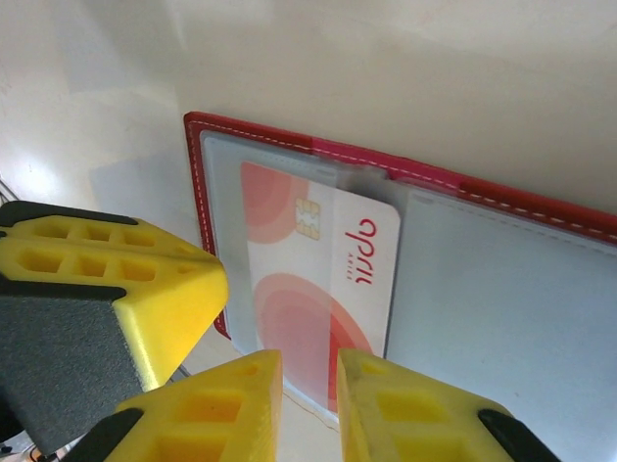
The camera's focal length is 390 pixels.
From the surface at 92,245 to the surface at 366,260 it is 81 millimeters.
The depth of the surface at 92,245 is 114 millimeters.
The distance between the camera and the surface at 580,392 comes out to 78 millimeters.
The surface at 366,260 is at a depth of 99 millimeters.
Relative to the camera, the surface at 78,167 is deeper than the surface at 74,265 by 157 millimeters.
